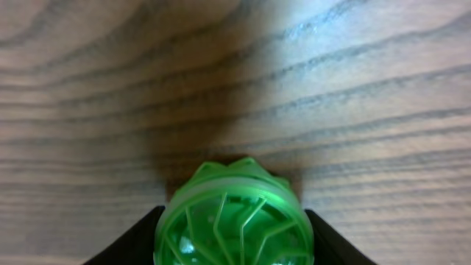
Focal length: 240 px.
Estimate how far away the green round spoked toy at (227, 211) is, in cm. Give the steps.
Actual span ≈ 4.2 cm
Edge pixels: (165, 211), (303, 211)
Apparent span = 303 − 165 = 138 px
Depth = focal length × actual span / apparent span = 240 × 4.2 / 138 = 7.3 cm
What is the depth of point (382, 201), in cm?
10.2
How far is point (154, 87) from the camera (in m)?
0.087
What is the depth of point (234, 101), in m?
0.088
